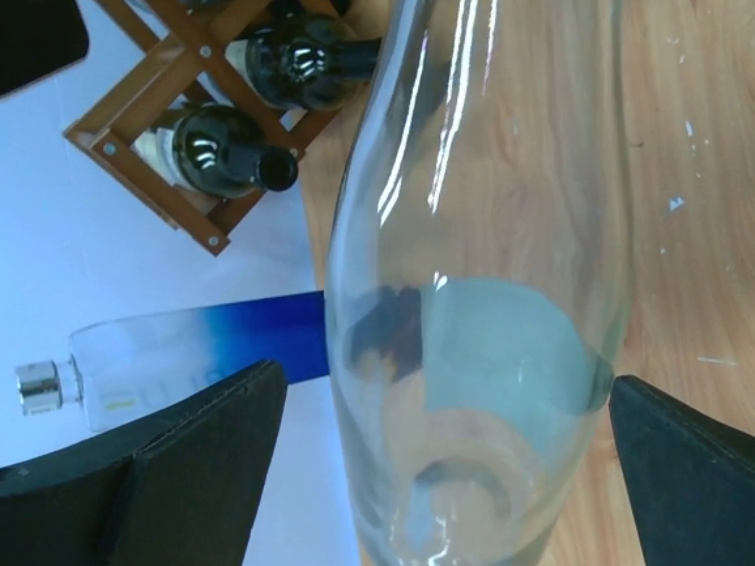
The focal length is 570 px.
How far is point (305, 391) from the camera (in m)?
0.71
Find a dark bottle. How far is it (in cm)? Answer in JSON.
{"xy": [302, 60], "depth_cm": 43.8}
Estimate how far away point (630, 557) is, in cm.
39.1
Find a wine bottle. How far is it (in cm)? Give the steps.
Position in the image: (205, 148)
Edge pixels: (206, 194), (229, 108)
Size in the image = √((229 - 206)² + (194 - 108)²) = 89 px
Physical size ≈ 6.9 cm
Distance = focal length × physical size / size in the image = 570 × 6.9 / 89 = 44.2 cm
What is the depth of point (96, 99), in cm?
58.9
